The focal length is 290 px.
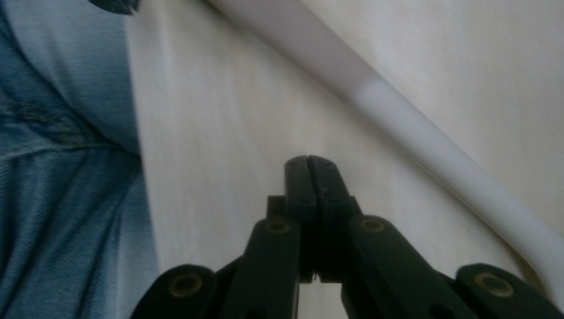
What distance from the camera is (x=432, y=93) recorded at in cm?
11.8

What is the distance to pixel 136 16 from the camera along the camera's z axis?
0.131m

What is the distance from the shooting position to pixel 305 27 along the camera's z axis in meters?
0.096

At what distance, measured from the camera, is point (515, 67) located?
113 millimetres

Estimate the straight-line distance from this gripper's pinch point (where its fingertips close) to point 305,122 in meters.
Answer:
0.026

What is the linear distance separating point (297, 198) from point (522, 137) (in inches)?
4.00

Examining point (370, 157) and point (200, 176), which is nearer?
point (370, 157)

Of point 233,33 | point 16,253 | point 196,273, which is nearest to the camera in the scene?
point 196,273

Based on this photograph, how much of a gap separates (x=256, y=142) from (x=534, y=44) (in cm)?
11.7

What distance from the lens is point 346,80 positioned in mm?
95

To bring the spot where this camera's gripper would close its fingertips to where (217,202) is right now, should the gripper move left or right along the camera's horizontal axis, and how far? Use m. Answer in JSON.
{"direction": "left", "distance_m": 0.039}

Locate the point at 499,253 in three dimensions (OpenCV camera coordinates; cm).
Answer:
(7.6, 3.3, 10.0)

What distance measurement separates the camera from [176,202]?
0.138 metres

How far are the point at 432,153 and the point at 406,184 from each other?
0.031 m

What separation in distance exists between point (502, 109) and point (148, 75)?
15.3cm

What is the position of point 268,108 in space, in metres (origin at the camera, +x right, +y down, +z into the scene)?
(-0.006, -0.022, 0.128)

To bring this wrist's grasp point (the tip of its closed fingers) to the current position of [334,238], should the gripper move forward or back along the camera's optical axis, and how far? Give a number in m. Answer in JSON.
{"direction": "back", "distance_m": 0.037}

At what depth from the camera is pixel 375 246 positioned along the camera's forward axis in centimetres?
6.4

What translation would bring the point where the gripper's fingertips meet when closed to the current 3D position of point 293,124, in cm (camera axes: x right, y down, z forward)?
(-0.4, -2.2, 1.5)

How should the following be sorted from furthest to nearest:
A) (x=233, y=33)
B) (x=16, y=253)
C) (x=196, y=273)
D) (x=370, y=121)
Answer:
1. (x=16, y=253)
2. (x=233, y=33)
3. (x=370, y=121)
4. (x=196, y=273)

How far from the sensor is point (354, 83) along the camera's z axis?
3.75 inches

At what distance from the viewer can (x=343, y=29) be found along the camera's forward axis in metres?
0.111

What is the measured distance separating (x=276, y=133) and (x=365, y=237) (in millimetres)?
72

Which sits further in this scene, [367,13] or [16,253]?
[16,253]

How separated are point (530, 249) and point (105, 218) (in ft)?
0.839

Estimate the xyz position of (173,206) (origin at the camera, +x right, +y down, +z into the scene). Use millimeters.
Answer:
(-52, 23, 138)
